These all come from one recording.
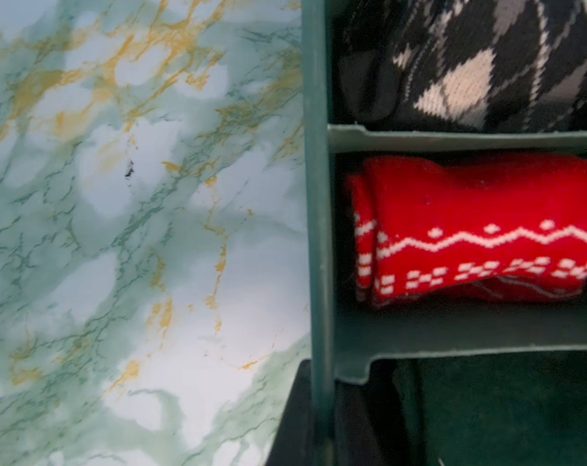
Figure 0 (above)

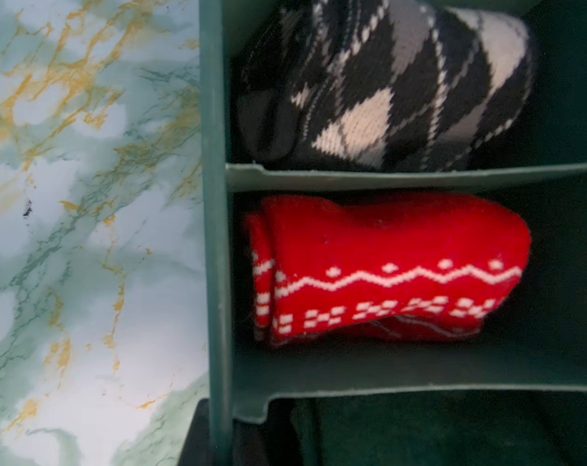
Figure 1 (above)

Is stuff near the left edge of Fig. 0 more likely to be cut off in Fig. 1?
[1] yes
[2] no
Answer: [1]
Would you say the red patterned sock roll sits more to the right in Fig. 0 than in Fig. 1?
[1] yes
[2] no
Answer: [1]
